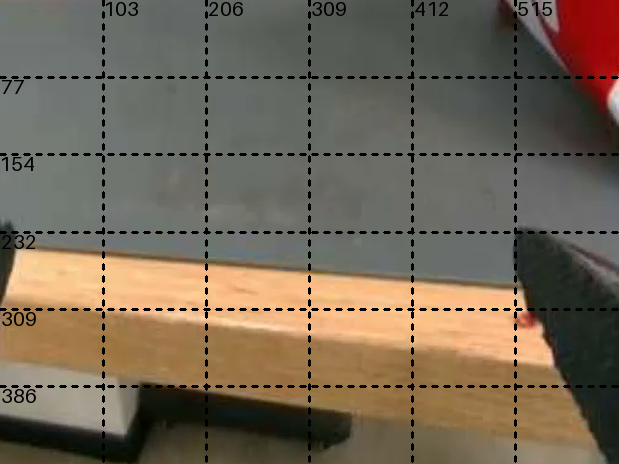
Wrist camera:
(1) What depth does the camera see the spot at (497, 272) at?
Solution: 22.8 cm
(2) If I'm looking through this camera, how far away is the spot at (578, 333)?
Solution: 11.3 cm
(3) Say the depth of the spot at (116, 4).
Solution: 56.1 cm
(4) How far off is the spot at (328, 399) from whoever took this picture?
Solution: 21.5 cm
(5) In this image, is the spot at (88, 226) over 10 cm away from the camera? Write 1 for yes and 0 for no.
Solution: 1
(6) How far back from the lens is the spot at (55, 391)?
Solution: 120.7 cm
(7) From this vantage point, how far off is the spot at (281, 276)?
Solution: 22.9 cm
